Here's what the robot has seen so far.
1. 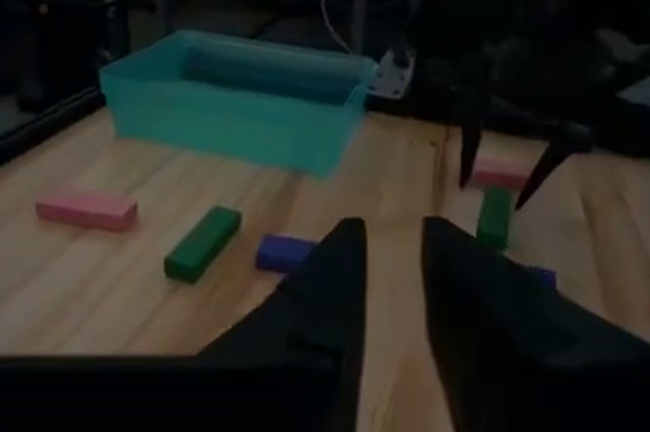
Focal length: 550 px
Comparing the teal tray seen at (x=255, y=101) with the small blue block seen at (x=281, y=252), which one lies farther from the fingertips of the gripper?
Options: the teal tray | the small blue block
the teal tray

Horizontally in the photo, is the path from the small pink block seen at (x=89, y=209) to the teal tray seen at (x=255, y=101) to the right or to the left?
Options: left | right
right

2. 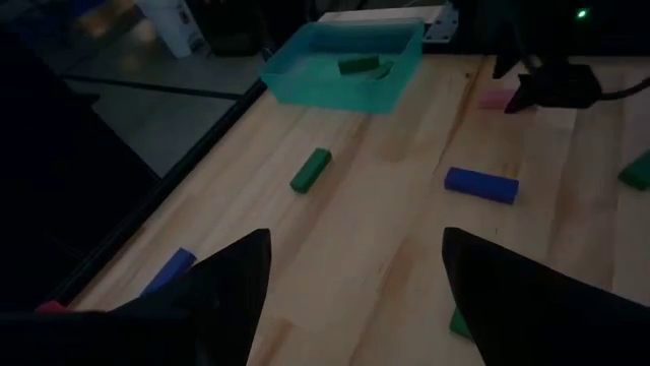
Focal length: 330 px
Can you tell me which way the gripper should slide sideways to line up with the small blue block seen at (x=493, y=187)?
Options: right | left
right

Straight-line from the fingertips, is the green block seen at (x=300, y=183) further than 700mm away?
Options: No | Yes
No

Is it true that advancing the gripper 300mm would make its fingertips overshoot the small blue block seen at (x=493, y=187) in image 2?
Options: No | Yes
Yes

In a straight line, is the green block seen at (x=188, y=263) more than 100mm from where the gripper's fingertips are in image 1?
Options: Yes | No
Yes

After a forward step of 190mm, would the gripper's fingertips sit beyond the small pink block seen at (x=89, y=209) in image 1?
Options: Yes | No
No

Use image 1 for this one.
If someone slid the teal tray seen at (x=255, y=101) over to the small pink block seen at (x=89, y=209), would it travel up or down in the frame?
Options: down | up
down

